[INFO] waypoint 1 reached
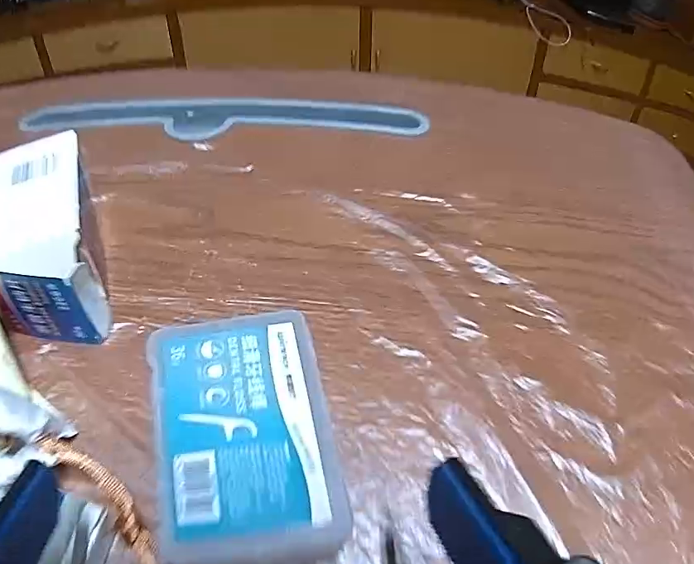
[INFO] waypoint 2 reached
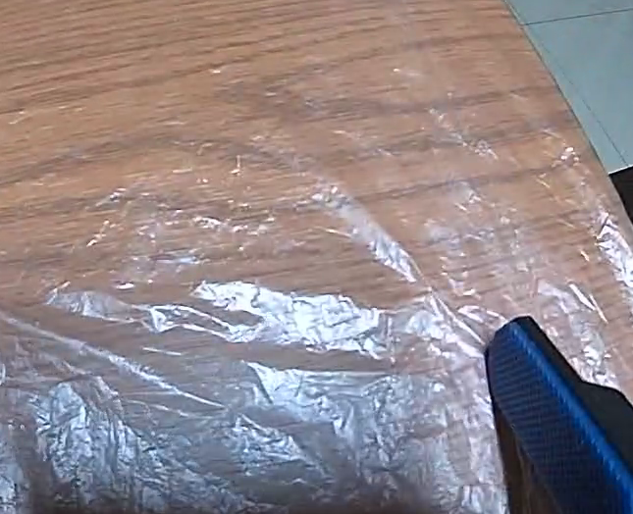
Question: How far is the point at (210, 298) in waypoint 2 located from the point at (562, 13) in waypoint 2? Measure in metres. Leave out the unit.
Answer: 1.571

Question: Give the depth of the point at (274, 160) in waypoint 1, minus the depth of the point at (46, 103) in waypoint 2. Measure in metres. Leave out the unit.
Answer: 0.127

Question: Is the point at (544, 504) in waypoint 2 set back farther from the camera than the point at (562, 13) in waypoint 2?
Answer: nope

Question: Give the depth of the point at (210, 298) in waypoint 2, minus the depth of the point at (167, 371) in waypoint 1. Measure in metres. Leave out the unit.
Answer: -0.029

